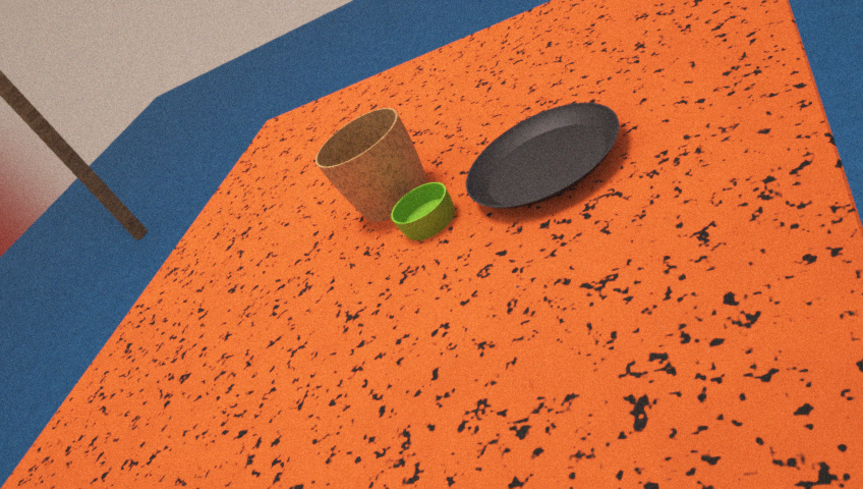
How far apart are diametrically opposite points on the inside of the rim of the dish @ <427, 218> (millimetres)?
55
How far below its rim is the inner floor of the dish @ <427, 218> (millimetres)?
18
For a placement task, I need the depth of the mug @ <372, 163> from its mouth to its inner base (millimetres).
75
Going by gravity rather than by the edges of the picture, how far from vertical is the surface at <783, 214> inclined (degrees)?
90
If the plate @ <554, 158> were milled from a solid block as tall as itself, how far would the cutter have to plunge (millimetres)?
13
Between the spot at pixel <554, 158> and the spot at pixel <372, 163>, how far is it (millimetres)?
169
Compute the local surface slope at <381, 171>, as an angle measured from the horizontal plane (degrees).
85
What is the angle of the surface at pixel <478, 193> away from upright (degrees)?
50
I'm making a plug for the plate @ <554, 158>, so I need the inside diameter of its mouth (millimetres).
143
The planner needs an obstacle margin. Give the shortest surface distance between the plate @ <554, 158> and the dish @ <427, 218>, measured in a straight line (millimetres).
17
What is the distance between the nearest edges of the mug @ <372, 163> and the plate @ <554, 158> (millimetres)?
62
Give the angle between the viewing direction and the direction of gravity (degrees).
60
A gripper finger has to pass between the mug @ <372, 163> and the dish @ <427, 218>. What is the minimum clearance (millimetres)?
15
